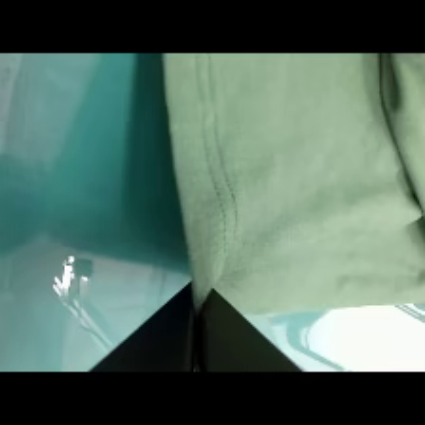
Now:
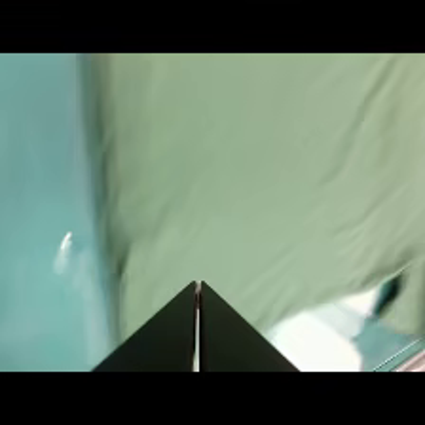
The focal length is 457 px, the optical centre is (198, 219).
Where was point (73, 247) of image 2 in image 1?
moved
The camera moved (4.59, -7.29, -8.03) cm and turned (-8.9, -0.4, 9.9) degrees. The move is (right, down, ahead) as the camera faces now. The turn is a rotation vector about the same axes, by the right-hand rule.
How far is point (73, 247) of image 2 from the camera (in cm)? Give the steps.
Same point in image 1: it moved, so can't triangulate
Estimated depth ≈ 27.4 cm
